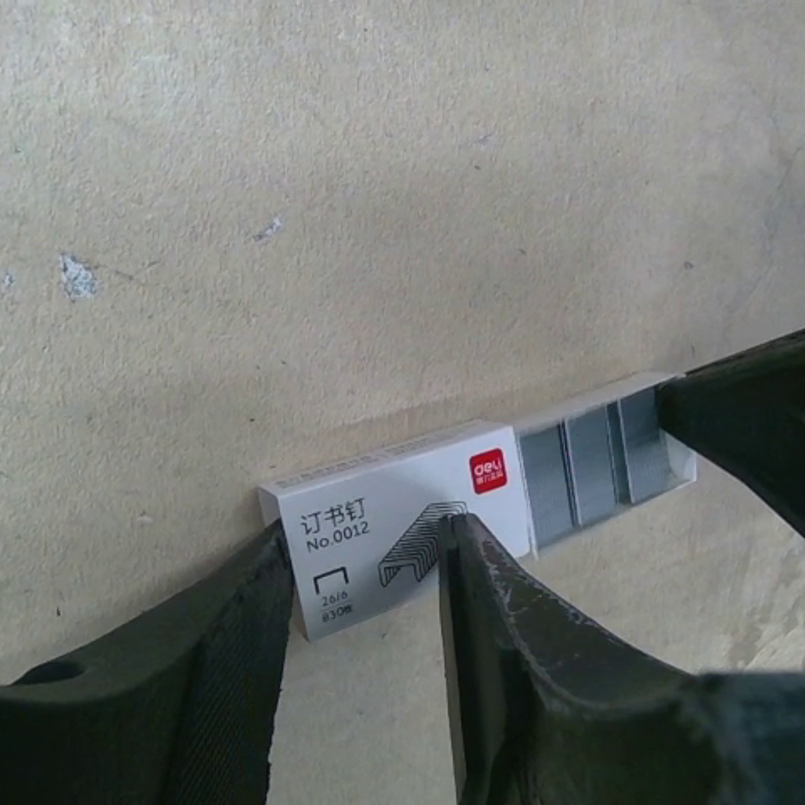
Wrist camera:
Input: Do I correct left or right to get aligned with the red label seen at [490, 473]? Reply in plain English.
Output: The red label seen at [490, 473] is positioned to the gripper's right.
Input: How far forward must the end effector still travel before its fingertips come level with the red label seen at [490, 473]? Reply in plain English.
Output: Counting only the direction the gripper points, the red label seen at [490, 473] is ahead of the jaw tips by 1.2 cm.
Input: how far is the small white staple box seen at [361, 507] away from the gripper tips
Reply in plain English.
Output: From the fingertips, the distance to the small white staple box comes to 1.0 cm.
